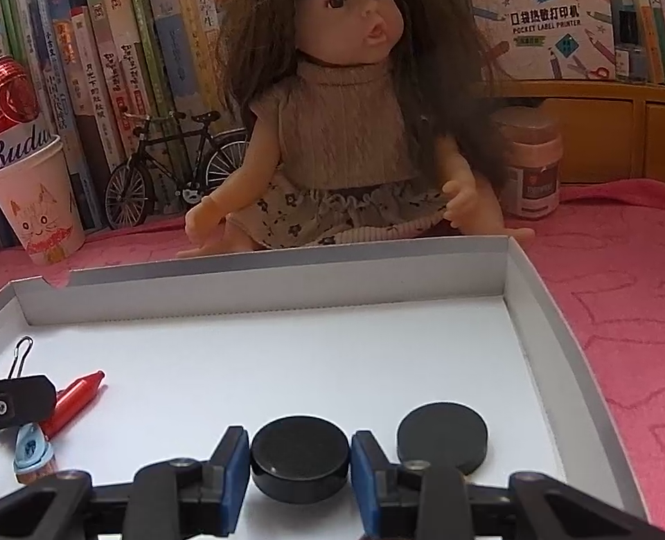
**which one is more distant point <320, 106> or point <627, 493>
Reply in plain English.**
It would be point <320, 106>.

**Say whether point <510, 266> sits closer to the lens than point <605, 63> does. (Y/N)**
Y

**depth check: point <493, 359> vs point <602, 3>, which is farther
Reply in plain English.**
That's point <602, 3>.

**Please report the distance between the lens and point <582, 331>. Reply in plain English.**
It's 0.23 m away.

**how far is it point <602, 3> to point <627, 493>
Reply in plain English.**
Approximately 0.37 m.

